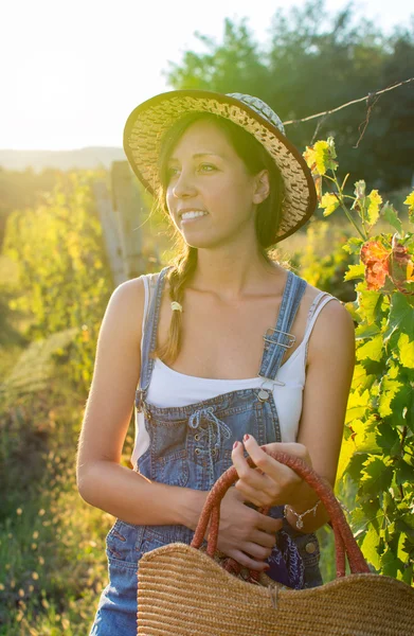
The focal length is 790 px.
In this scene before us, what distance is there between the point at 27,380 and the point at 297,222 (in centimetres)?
517

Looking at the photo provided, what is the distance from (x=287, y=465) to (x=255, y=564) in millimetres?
328

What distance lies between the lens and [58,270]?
907 cm

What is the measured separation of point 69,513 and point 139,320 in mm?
3074

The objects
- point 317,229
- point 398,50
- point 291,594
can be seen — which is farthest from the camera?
point 398,50

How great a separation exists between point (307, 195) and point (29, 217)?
368 inches

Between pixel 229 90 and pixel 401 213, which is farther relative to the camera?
pixel 229 90

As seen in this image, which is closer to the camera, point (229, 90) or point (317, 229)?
point (317, 229)

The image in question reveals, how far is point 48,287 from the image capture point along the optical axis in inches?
368

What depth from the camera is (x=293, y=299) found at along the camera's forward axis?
209 centimetres

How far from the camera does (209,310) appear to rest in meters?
2.19

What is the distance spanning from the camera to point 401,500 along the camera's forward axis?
1957 mm

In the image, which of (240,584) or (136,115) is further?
(136,115)

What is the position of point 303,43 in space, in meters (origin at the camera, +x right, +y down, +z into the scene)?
(4.24, -12.05, 34.69)

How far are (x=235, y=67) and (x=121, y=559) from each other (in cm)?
3310

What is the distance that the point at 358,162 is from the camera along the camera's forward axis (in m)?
27.2

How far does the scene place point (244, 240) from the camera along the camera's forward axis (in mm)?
2223

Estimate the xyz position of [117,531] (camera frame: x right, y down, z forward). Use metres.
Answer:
(-0.23, 0.54, 2.01)

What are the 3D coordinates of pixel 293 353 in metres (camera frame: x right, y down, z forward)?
(0.22, 0.09, 2.00)

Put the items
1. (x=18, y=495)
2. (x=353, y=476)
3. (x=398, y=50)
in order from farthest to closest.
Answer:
(x=398, y=50), (x=18, y=495), (x=353, y=476)

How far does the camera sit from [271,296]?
216 cm

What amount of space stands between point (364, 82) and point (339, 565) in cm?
3135

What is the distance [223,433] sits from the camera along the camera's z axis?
194 centimetres
